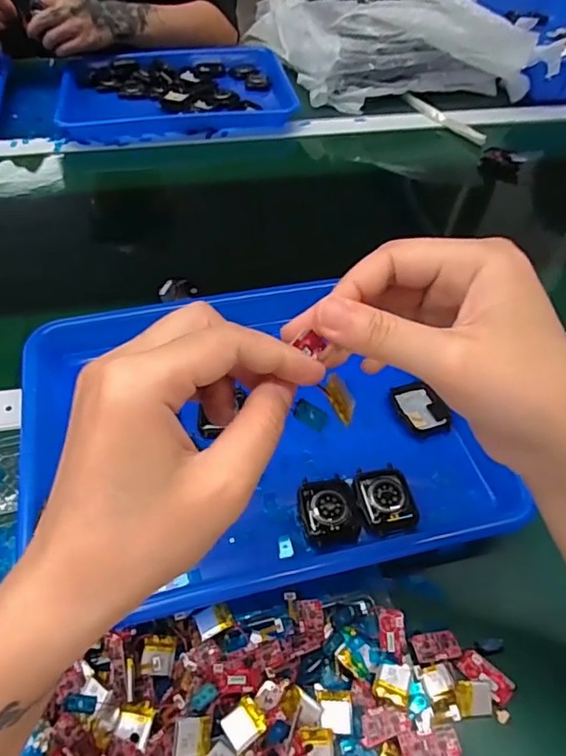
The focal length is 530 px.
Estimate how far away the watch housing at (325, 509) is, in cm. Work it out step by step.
Opposite edges: (321, 480), (337, 546)
True size ≈ 4.5 cm
Size in pixels = √((337 − 321)² + (546 − 480)²) = 68 px
Depth = focal length × true size ÷ size in pixels = 530 × 4.5 ÷ 68 = 35.1 cm
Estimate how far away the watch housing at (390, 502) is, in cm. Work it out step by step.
Opposite edges: (374, 470), (397, 533)
True size ≈ 4.4 cm
Size in pixels = √((397 − 374)² + (533 − 470)²) = 67 px
Depth = focal length × true size ÷ size in pixels = 530 × 4.4 ÷ 67 = 34.8 cm
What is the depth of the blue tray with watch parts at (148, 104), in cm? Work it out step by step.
Opposite edges: (55, 112), (296, 93)
True size ≈ 34.9 cm
Size in pixels = √((296 − 55)² + (112 − 93)²) = 242 px
Depth = focal length × true size ÷ size in pixels = 530 × 34.9 ÷ 242 = 76.4 cm
